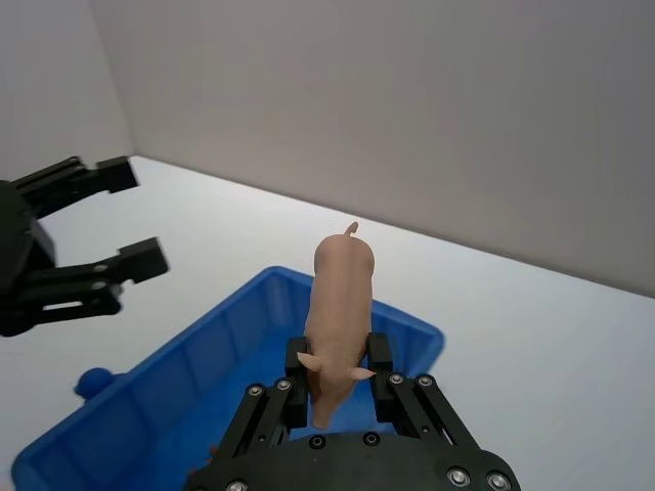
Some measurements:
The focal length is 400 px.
The distance between the lens and point (595,298) is 16.8 in.
From where the picture was taken, point (493,177) is about 18.4 in away.
Judging by eye, point (600,157) is 15.6 in from the camera.
Between point (595,298) and point (600,157), the distance is 5.8 in.
